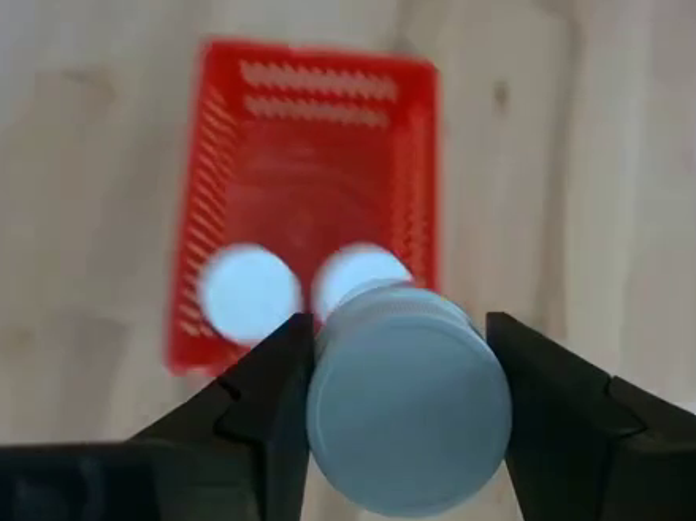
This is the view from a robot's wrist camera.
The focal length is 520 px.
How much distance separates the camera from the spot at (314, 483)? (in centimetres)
around 25.9 centimetres
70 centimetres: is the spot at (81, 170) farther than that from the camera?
no
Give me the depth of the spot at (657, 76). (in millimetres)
around 332 millimetres
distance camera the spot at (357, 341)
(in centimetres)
around 8.3 centimetres
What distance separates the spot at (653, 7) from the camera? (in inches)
around 13.5 inches
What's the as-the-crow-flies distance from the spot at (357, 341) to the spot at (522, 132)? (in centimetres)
around 26.6 centimetres
